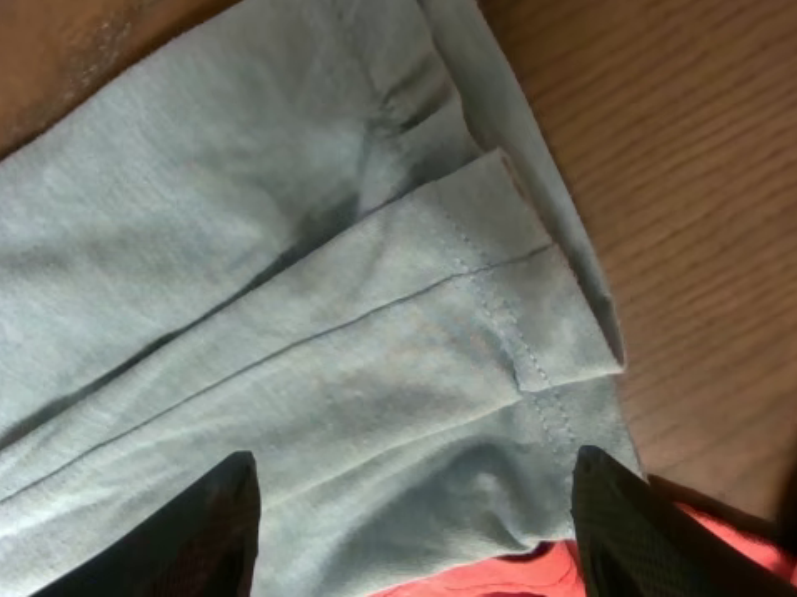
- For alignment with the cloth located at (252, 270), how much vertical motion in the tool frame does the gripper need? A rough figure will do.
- 2 centimetres up.
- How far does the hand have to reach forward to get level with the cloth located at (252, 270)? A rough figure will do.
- ~6 centimetres.
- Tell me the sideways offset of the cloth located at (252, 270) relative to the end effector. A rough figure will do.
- 4 centimetres left.
